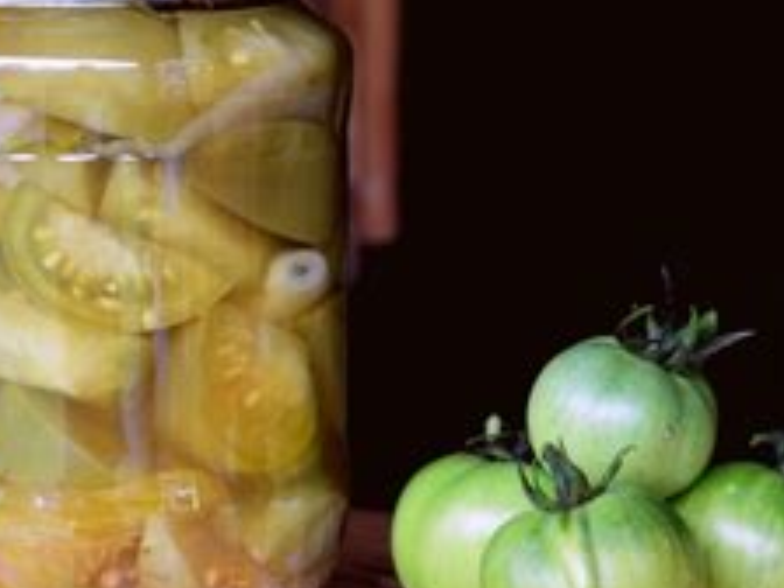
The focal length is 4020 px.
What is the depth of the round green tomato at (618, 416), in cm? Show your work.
Opposite edges: (534, 380), (711, 458)
Real size ≈ 3.5 cm
Size in the image = √((711 − 534)² + (458 − 380)²) = 193 px
Distance from the camera = focal length × real size ÷ size in the image = 4020 × 3.5 ÷ 193 = 72.9 cm
